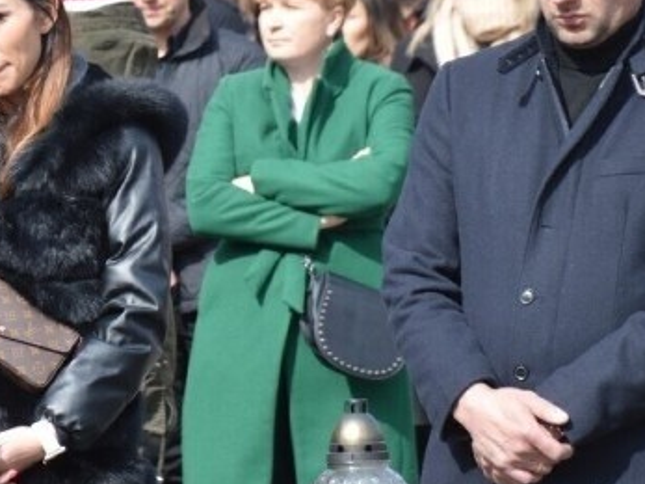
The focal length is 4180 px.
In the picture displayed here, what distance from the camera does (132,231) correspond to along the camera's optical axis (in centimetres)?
856

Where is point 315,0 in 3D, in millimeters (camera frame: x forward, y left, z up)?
(12243, 22, 705)

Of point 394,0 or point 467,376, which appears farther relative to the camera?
point 394,0

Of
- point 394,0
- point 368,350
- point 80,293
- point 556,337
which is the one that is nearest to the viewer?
point 556,337

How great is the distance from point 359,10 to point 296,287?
383 cm

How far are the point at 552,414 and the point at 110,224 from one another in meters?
1.97

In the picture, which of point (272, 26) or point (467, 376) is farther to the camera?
point (272, 26)

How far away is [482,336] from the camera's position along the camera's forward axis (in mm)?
7176

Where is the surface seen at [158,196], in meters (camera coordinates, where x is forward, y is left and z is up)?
(8.70, 0.34, 0.09)

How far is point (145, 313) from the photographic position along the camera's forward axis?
334 inches

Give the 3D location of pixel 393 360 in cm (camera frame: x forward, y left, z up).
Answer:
(1187, -20, -33)

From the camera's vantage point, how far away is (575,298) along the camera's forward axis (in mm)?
7004

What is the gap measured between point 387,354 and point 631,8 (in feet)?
15.6

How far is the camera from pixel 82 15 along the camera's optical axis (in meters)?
13.0

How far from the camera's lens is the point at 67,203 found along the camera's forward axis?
8.53 meters

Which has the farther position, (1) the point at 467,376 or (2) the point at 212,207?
(2) the point at 212,207

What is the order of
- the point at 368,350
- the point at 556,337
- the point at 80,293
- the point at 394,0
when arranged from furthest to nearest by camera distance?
1. the point at 394,0
2. the point at 368,350
3. the point at 80,293
4. the point at 556,337

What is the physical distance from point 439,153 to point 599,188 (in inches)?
18.8

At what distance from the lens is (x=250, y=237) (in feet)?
39.4

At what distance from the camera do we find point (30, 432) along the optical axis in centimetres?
829

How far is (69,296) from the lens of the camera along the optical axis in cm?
853

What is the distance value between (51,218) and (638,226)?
1.87 metres

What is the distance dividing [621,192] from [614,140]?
0.36 ft
